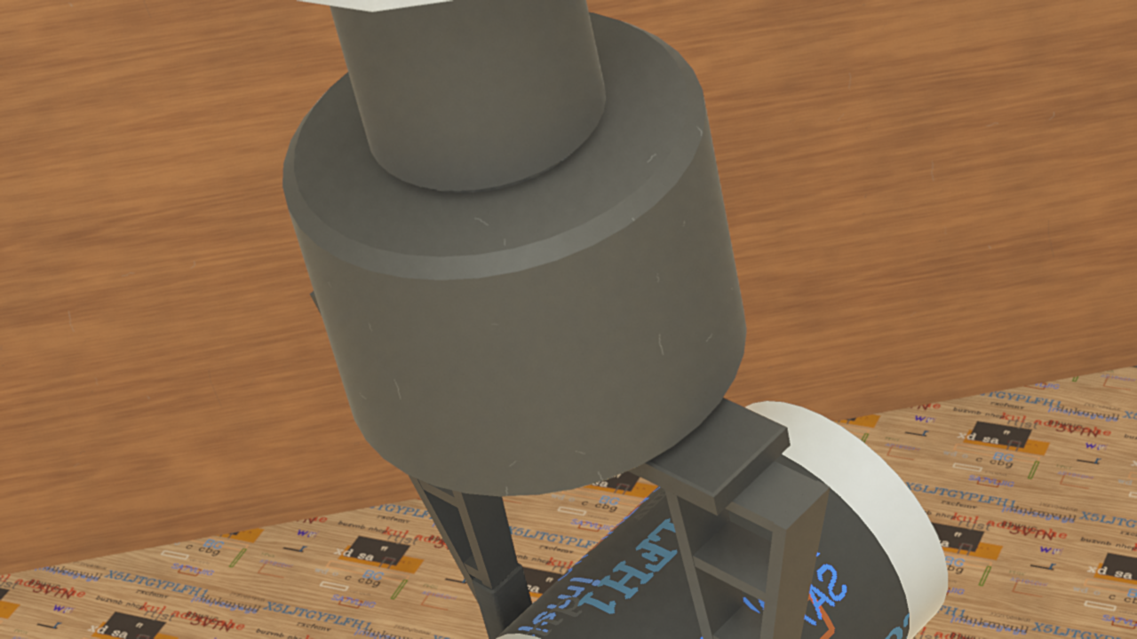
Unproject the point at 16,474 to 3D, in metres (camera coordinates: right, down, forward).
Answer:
(-0.461, 0.129, 2.409)

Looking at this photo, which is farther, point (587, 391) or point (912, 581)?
point (912, 581)

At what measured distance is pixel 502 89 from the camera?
0.519 meters

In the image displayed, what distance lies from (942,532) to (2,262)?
800 millimetres

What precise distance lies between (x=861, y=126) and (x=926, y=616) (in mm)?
1734

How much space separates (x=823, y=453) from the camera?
26.24 inches

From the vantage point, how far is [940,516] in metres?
2.417

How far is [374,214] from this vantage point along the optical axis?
53.7 cm

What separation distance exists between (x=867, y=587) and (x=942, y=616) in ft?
5.491

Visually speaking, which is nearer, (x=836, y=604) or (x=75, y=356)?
(x=836, y=604)

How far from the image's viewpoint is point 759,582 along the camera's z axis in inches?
22.72

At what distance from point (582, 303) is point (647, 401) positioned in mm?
31

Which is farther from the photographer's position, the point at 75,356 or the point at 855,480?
the point at 75,356

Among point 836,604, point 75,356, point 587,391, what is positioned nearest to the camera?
point 587,391

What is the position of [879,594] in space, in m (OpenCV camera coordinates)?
(0.071, 0.063, 0.661)

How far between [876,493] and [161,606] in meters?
1.798

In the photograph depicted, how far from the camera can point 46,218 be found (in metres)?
2.290

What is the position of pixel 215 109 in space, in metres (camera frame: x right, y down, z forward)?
(-0.278, -0.165, 2.269)

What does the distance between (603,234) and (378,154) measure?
48 millimetres

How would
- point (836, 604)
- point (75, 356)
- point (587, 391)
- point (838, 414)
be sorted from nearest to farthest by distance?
point (587, 391), point (836, 604), point (75, 356), point (838, 414)

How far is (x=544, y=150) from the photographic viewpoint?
531 mm

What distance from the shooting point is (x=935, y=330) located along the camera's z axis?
2516mm

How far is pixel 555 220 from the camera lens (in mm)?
526
